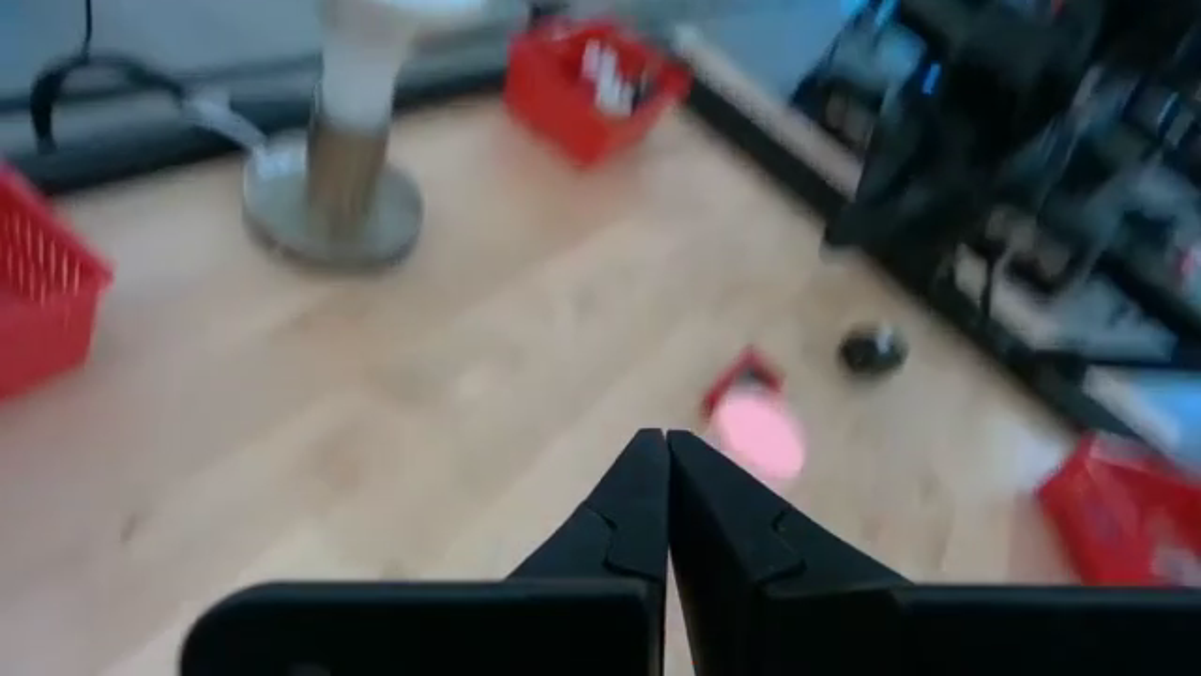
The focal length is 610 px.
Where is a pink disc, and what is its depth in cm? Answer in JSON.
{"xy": [757, 429], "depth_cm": 25.9}
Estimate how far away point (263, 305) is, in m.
0.309
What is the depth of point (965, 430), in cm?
50.0
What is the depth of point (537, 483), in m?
0.312
